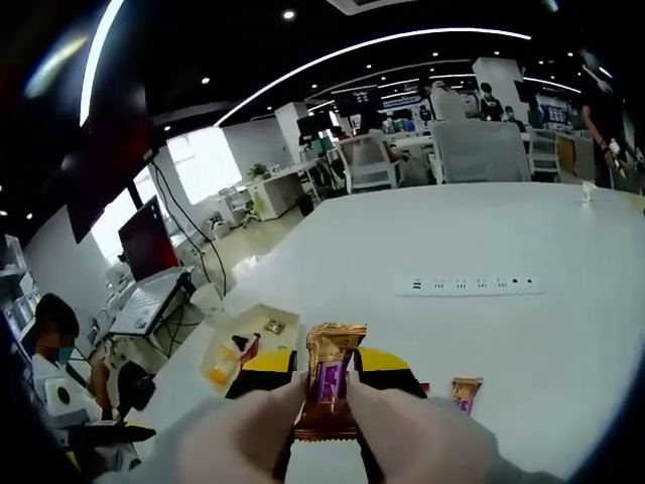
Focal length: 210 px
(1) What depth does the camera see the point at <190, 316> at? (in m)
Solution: 1.854 m from the camera.
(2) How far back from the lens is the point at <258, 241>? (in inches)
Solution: Roughly 124.8 in.
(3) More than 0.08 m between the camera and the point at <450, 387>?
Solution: Yes.
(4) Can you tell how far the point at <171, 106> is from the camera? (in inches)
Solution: Around 91.1 in.
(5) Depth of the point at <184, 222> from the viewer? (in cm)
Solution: The camera is 379.7 cm from the point at <184, 222>.
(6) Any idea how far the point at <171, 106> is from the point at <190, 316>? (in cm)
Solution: Straight line: 345.3 cm.
